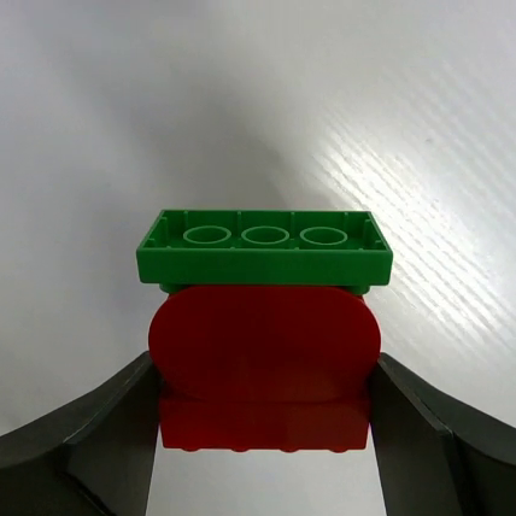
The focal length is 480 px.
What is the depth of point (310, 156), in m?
0.202
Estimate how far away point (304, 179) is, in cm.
20.5
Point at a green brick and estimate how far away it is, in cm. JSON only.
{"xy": [191, 247], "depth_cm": 12.3}
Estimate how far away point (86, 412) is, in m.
0.095
